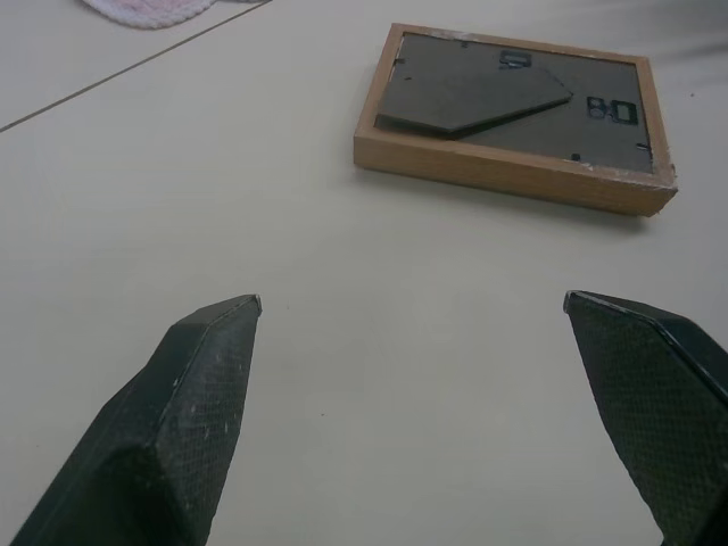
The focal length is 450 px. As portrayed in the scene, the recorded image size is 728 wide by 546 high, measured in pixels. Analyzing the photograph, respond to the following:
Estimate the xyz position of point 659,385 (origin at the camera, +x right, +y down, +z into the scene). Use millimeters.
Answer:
(47, 18, 70)

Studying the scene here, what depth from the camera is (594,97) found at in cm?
24.8

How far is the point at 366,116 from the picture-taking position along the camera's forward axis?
0.23 meters

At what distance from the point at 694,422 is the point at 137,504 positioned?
3.00 inches

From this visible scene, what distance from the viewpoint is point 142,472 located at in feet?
0.18

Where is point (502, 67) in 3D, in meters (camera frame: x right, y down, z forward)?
(0.080, -0.119, 0.257)

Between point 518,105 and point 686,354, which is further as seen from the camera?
point 518,105

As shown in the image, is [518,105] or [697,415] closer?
[697,415]

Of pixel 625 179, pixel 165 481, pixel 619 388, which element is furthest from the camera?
pixel 625 179

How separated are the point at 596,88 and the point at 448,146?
105 mm

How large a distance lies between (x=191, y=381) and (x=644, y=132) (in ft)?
0.85

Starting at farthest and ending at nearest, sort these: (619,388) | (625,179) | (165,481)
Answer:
(625,179), (619,388), (165,481)

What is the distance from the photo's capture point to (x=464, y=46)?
0.871 ft

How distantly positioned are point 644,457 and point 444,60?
0.24 m

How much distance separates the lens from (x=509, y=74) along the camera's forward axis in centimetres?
25.4

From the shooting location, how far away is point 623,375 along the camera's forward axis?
8.0cm

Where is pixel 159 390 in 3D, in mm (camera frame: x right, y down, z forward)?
(-28, 16, 61)

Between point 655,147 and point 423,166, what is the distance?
120 mm

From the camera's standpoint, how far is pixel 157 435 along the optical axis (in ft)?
0.18

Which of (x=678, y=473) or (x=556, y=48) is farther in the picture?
(x=556, y=48)

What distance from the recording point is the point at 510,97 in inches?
9.57

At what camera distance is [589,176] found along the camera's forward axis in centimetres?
21.2

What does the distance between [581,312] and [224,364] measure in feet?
0.24
